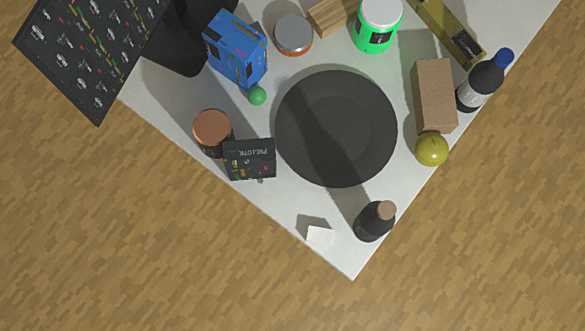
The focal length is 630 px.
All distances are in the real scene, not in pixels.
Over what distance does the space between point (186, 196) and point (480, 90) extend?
1.100 metres

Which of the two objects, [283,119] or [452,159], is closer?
[283,119]

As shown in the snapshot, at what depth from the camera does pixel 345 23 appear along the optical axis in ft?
4.358

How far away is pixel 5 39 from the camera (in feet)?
6.910

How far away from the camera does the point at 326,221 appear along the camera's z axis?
48.92 inches

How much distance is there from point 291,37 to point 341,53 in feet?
0.371

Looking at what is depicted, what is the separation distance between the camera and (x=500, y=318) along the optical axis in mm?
1935

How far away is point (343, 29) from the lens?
1.335m

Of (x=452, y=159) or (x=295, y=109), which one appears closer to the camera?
(x=295, y=109)

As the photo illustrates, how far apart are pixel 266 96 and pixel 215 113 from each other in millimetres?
144

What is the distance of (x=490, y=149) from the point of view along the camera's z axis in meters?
2.054

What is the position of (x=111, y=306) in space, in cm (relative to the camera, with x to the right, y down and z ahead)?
(-55.7, 43.1, 191.8)

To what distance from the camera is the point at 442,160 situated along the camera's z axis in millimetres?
1228

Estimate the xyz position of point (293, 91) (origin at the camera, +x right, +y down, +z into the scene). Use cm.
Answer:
(0.2, -15.1, 128.6)

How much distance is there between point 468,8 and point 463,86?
22.7 centimetres

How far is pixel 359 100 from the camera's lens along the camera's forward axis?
1294mm

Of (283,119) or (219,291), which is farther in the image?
(219,291)
